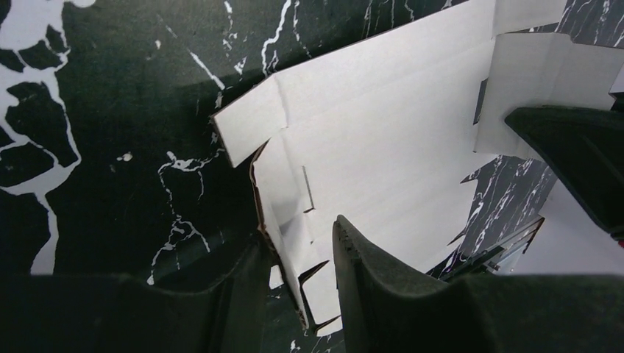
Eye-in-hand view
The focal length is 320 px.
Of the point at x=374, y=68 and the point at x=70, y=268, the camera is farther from the point at x=374, y=68.
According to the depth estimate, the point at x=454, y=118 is 7.8 inches from the camera.
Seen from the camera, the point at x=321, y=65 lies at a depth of 5.2 inches.
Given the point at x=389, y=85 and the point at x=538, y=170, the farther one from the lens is the point at x=538, y=170.
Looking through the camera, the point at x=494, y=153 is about 8.5 inches away.
